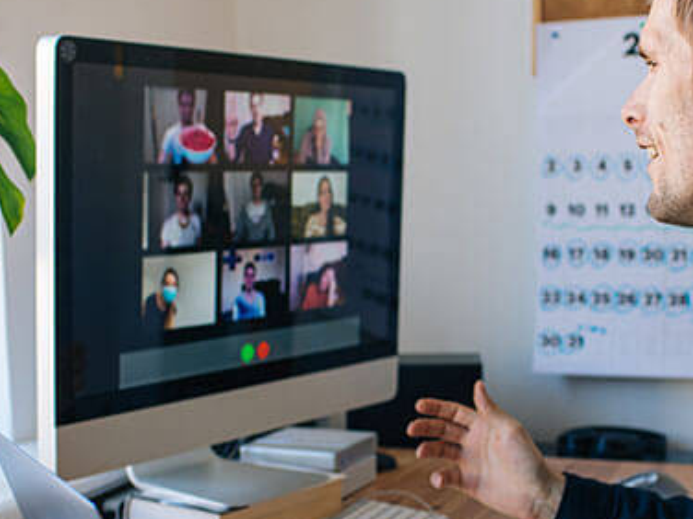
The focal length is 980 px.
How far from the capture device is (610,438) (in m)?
1.83

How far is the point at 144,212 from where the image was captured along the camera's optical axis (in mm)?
1266

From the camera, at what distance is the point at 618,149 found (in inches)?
75.9

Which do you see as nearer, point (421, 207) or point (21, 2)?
point (21, 2)

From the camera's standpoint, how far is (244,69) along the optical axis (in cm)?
136

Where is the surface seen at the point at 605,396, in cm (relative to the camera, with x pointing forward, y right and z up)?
(199, 54, -28)

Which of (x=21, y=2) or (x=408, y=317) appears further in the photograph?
(x=408, y=317)

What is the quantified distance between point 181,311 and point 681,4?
2.39 feet

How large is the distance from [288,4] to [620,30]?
730 millimetres

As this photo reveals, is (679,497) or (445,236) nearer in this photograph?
(679,497)

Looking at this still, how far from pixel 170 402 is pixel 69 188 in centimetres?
31

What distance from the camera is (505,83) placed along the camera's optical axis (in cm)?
203

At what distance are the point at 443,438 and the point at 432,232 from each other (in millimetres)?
890

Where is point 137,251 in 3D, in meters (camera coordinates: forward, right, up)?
(1.26, -0.26, 0.01)

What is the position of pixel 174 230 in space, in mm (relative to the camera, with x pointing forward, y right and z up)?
(1297, -222, 37)

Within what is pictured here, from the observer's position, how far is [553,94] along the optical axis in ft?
6.48

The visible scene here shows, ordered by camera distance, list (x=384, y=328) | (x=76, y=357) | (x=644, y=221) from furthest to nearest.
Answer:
(x=644, y=221) → (x=384, y=328) → (x=76, y=357)

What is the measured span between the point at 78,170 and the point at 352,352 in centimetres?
54

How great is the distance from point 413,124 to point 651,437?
2.68 ft

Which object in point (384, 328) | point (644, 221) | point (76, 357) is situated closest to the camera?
point (76, 357)

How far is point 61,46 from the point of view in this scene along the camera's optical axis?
116 cm

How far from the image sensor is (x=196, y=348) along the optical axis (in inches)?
52.4

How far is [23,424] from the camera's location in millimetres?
1650
